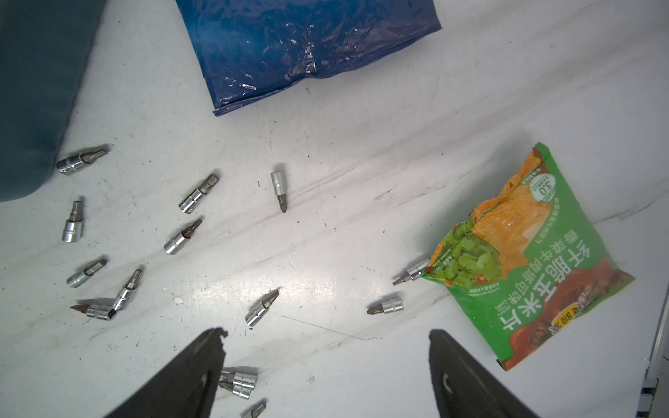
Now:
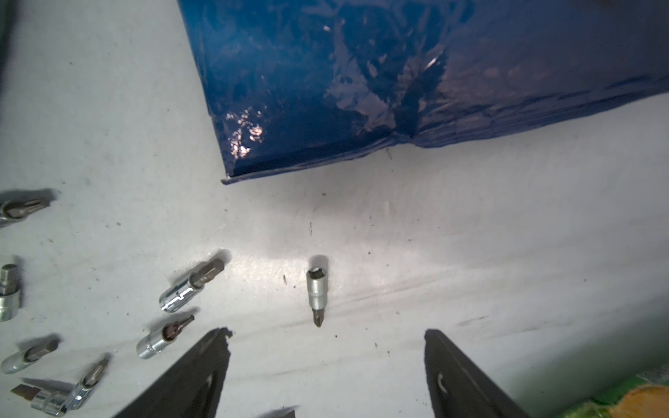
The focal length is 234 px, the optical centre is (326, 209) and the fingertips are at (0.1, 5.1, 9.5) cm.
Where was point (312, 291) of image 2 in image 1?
[275, 183]
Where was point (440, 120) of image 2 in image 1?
[327, 63]
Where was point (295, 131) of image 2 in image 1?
[251, 79]
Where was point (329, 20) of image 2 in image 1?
[259, 16]
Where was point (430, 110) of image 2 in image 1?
[321, 58]
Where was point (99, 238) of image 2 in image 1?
[137, 174]
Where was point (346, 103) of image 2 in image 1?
[276, 59]
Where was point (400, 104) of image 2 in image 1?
[305, 57]
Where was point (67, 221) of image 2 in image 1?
[116, 165]
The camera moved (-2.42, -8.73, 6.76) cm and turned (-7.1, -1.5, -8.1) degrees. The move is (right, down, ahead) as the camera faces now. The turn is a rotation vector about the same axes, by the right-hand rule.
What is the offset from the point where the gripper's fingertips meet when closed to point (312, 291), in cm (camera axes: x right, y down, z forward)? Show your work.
In image 1: (275, 183)
Lens distortion: small
With the camera's turn undone = (275, 183) rotated by (7.1, 1.5, 8.1) degrees = (287, 147)
Parallax in y = 147 - 291 = -144 px
Pixels from centre = 147 - 209 = -62 px
Depth = (focal length · move down - pixels from centre · move ahead) / parallax = (234 · (-8.73) - (-62) · 6.76) / (-144) = (-2042.82 - (-419.12)) / (-144) = -1623.7 / (-144) = 11.3 cm
Right of the camera ≈ -0.7 cm
Down from the camera ≈ 3.7 cm
Offset = (right, down, depth) - fingertips = (-0.7, 3.7, 11.3) - (0.1, 5.1, 9.5) = (-0.8, -1.4, 1.8) cm
If I closed now, would that point be between the fingertips? no
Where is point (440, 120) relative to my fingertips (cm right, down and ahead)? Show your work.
In image 1: (327, 63)
Lens distortion: small, but non-square pixels can throw off triangulation
Depth by eye ≈ 8.9 cm
Right of the camera ≈ 4.4 cm
Down from the camera ≈ -3.2 cm
Offset = (right, down, depth) - fingertips = (4.4, -3.2, 8.9) - (0.1, 5.1, 9.5) = (4.3, -8.3, -0.6) cm
If I closed now, would that point be between the fingertips? no
